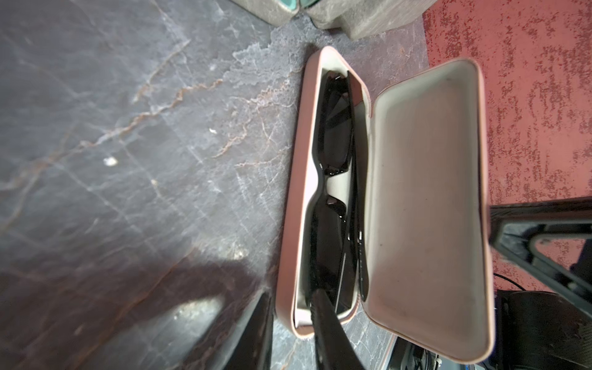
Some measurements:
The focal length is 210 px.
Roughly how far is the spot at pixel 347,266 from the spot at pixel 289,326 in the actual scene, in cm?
approximately 5.1 cm
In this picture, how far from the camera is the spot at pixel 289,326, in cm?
approximately 10.5 cm
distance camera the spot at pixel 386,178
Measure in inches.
approximately 6.3 in
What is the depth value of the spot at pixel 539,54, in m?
approximately 0.335 m
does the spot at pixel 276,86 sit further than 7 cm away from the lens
yes
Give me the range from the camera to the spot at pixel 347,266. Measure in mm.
approximately 136 mm
